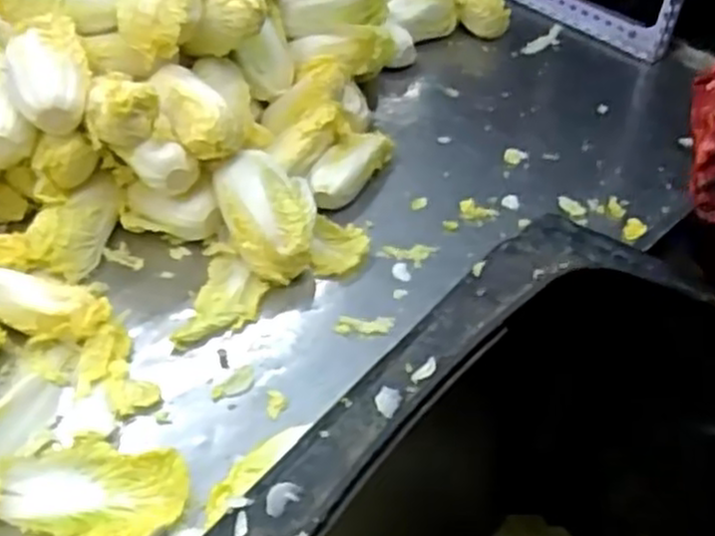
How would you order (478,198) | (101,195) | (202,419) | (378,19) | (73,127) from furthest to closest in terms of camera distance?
(378,19) > (478,198) > (101,195) > (73,127) > (202,419)

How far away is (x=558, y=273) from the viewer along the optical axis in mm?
703

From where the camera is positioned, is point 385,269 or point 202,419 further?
point 385,269

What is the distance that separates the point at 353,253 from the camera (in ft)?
3.089

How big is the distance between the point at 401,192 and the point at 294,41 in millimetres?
284

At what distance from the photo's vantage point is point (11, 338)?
807 millimetres

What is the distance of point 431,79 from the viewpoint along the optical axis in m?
1.297

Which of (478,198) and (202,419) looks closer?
(202,419)

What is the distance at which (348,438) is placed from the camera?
0.567 m

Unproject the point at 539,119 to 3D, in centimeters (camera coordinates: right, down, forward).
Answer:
(28.6, -23.4, 122.9)

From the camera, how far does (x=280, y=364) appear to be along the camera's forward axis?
2.715ft

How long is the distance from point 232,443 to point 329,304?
21.5cm

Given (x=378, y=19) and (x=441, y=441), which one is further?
(x=378, y=19)

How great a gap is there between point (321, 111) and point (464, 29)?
0.507m

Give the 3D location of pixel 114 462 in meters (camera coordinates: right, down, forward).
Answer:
(-0.223, 0.179, 0.708)

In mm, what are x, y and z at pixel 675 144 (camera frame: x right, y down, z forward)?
(480, -186, 1190)

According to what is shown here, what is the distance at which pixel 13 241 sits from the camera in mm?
876

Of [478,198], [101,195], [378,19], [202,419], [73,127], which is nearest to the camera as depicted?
[202,419]

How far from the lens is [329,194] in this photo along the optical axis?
0.985 m

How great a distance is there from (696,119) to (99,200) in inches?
26.04

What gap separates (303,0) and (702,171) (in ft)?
2.276

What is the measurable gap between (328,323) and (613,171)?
0.516 metres

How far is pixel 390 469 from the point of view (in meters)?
0.876
